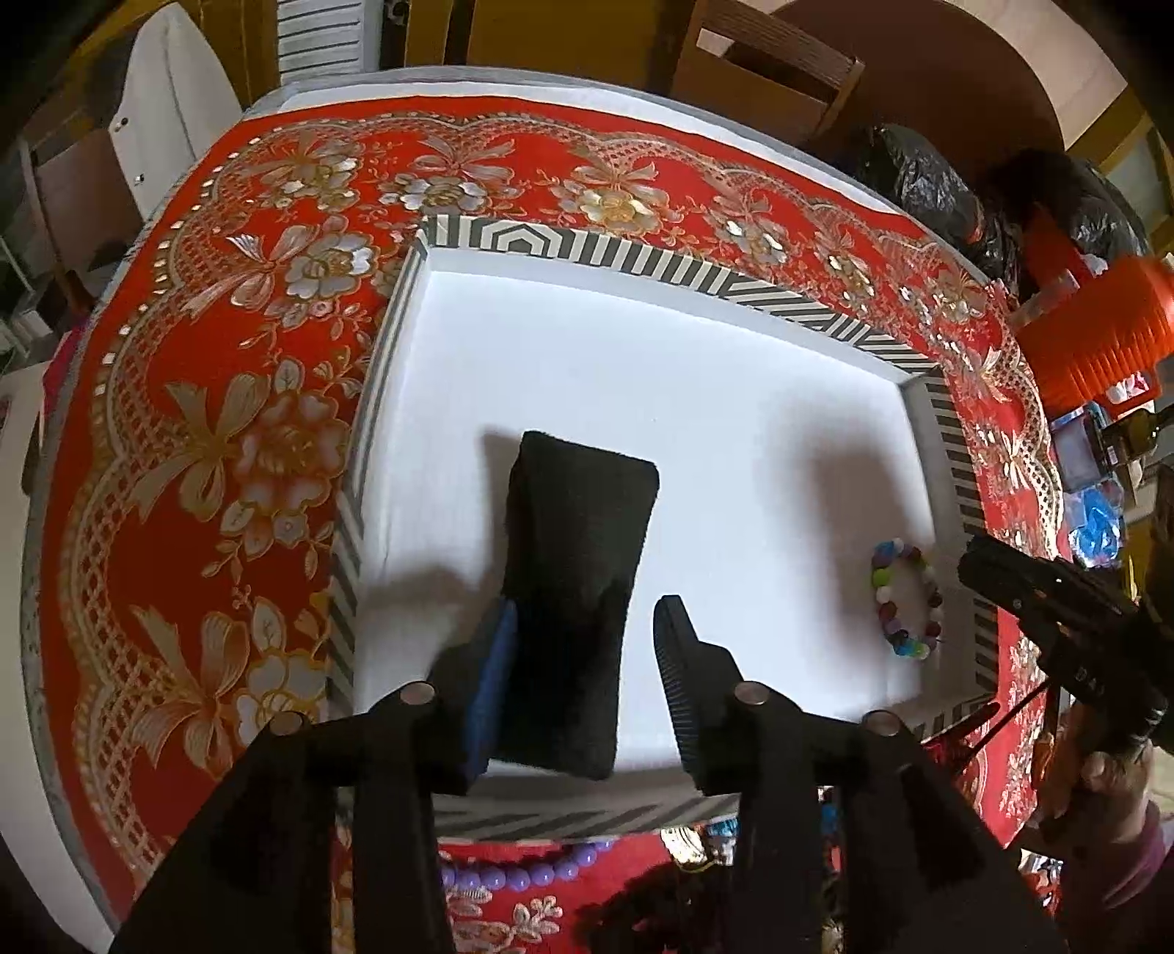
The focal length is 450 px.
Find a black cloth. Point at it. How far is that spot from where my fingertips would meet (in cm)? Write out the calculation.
Where the fingertips would meet: at (587, 610), depth: about 13.1 cm
Black cloth: at (577, 505), depth: about 14.2 cm
Ahead = object depth - fingertip depth = 14.2 - 13.1 = 1.1 cm
Right of the fingertips: about -0.3 cm
Down from the fingertips: about -3.1 cm
Distance = sqrt(ahead^2 + right^2 + down^2) = sqrt(1.1^2 + (-0.3)^2 + (-3.1)^2) = 3.3 cm
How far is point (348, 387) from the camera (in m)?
0.164
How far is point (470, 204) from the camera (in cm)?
21.4
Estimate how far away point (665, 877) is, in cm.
13.2
